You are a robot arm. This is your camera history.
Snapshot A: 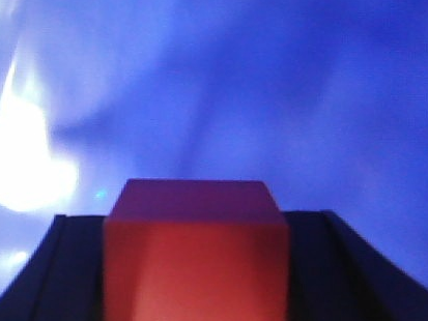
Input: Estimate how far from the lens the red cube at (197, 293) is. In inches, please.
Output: 3.7 inches
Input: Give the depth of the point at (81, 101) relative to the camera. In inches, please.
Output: 6.7 inches
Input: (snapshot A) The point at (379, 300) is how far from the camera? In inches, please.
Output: 3.3 inches
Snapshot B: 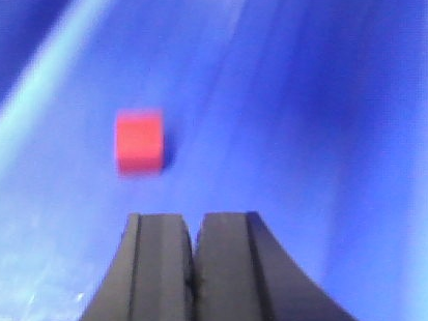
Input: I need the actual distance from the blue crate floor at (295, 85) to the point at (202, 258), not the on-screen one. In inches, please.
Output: 15.4 inches
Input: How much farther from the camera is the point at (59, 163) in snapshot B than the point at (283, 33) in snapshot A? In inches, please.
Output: 9.4 inches
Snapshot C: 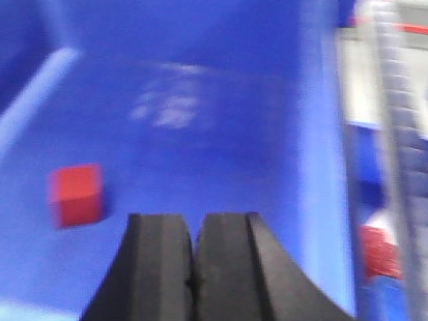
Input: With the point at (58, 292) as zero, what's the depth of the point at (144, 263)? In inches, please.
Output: -11.5 inches
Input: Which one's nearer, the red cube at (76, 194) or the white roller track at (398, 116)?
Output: the red cube
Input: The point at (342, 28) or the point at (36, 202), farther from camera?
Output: the point at (342, 28)
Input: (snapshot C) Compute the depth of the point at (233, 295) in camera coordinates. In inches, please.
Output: 3.6 inches
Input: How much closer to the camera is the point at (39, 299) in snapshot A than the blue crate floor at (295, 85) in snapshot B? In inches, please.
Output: 15.2 inches
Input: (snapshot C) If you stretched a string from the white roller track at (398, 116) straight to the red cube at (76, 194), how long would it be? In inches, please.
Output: 15.0 inches
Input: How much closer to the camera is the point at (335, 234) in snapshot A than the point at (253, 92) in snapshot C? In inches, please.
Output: 19.2 inches
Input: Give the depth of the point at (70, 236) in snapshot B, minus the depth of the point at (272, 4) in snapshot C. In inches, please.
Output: -6.9 inches
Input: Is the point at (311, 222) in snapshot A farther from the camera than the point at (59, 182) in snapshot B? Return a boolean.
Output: false
